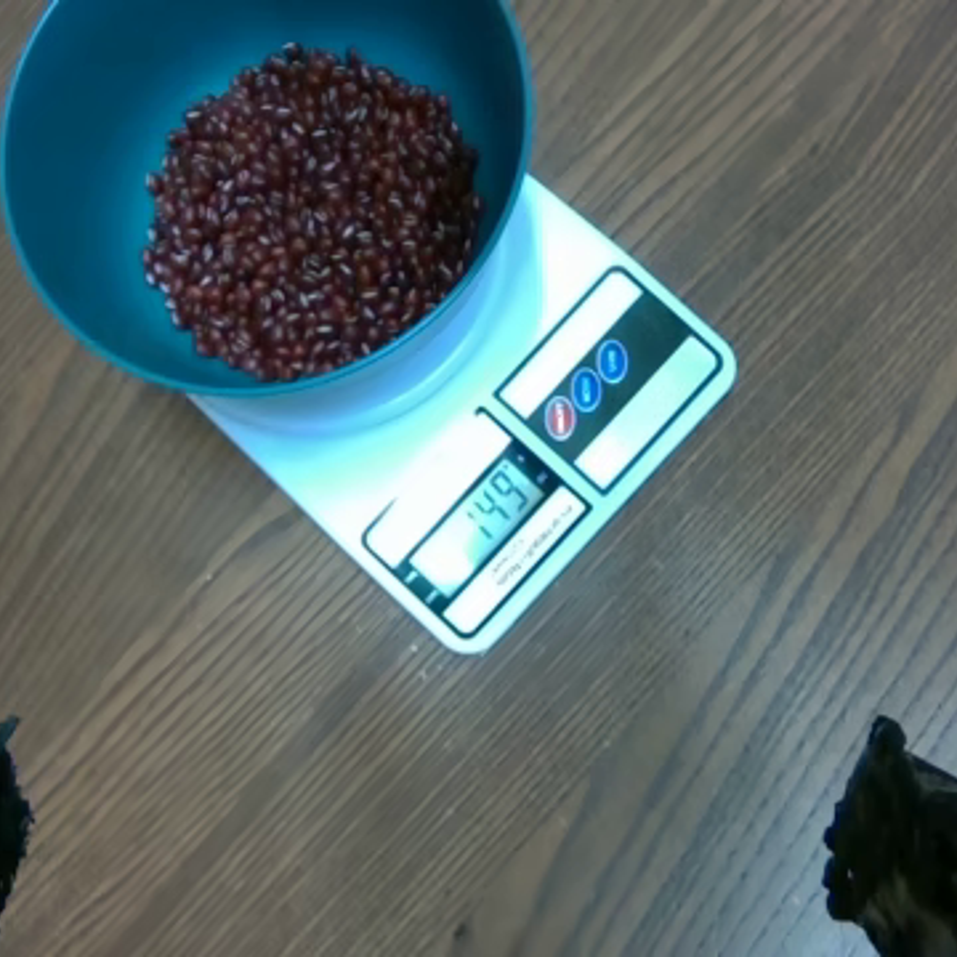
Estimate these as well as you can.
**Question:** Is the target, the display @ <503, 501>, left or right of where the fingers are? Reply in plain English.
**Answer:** Relative to the gripper, the display @ <503, 501> is on the right.

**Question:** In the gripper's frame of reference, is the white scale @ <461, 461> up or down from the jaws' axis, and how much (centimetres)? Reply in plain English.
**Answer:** The up/down offset of the white scale @ <461, 461> from the tool axis, in the end effector's frame, is 6.3 centimetres down.

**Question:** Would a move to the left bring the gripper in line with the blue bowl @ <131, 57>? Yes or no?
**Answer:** Yes.

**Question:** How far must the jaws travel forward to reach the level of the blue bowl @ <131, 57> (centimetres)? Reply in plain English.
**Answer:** The forward distance from the fingertips along the tool axis to the blue bowl @ <131, 57> is 26.7 centimetres.

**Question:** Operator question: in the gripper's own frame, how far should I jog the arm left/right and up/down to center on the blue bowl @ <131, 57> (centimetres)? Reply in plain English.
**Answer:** The alignment correction needed for the blue bowl @ <131, 57> in gripper coordinates is 11.1 centimetres left and 7.3 centimetres up.

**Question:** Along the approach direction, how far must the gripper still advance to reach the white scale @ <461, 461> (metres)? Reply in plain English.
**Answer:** Moving straight along its axis, the tool tip reaches the level of the white scale @ <461, 461> after 0.221 metres.

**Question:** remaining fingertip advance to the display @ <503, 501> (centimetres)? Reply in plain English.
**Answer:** The forward distance from the fingertips along the tool axis to the display @ <503, 501> is 21.4 centimetres.

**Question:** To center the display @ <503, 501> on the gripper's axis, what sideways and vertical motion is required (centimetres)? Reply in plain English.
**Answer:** To line the gripper up with the display @ <503, 501> in its own frame, it should move 2.2 centimetres right and 7.6 centimetres down.

